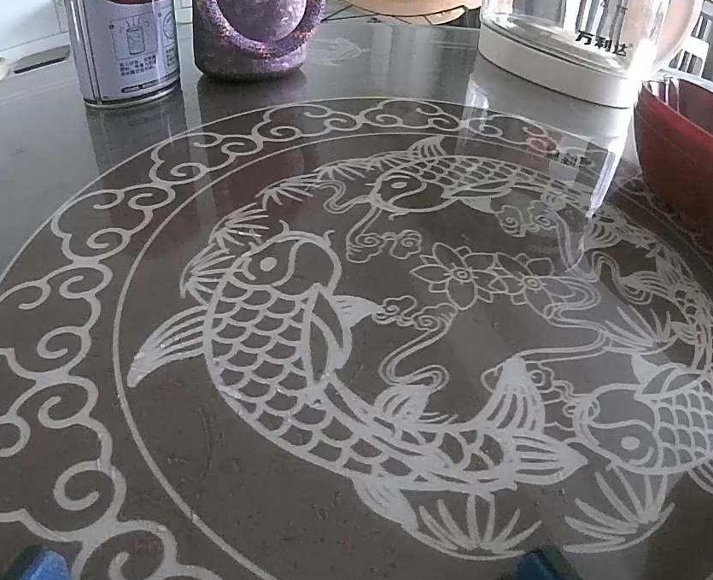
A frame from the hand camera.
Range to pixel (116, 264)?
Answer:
Estimated at 18 centimetres.
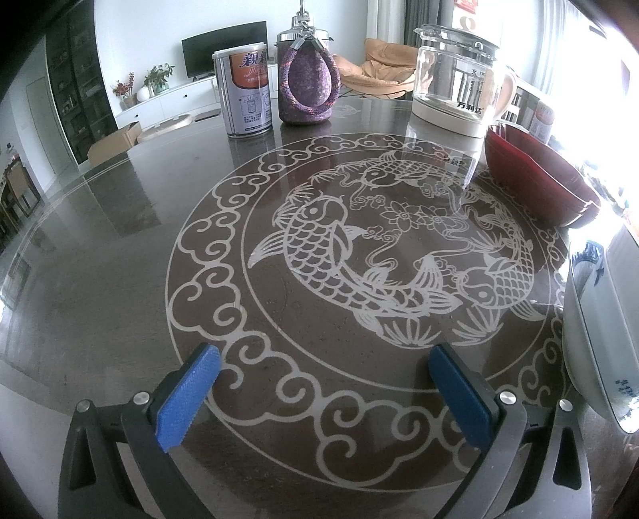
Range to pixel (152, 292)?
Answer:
Estimated at 14 centimetres.
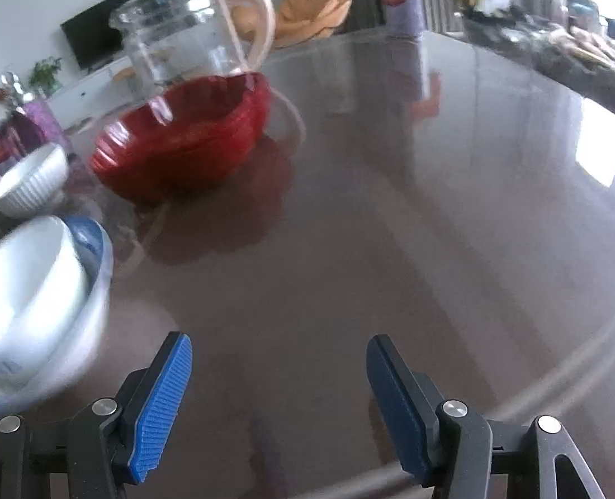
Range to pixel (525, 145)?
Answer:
Estimated at 24 centimetres.
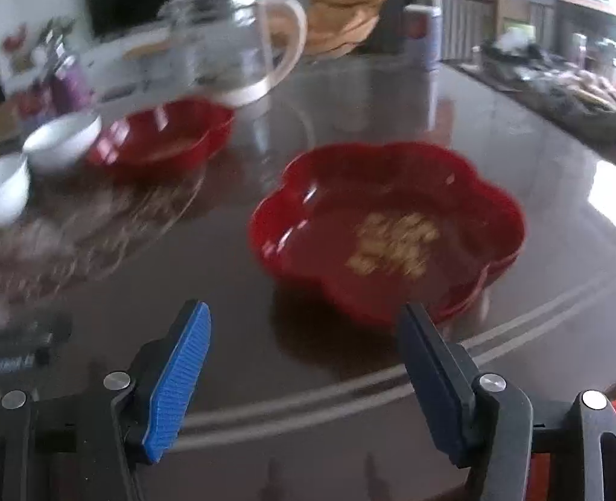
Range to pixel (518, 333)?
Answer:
Estimated at 21 centimetres.
